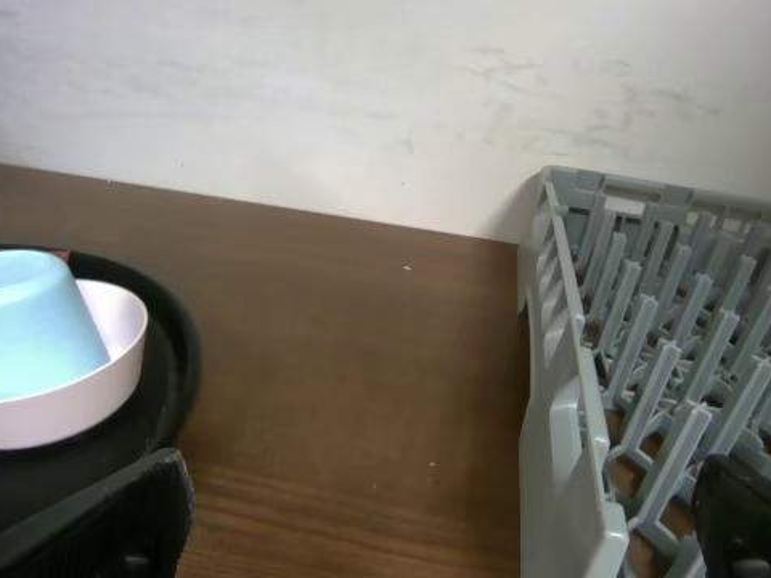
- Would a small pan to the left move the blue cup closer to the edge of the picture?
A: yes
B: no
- B
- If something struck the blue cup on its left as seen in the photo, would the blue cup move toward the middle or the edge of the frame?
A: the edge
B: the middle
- B
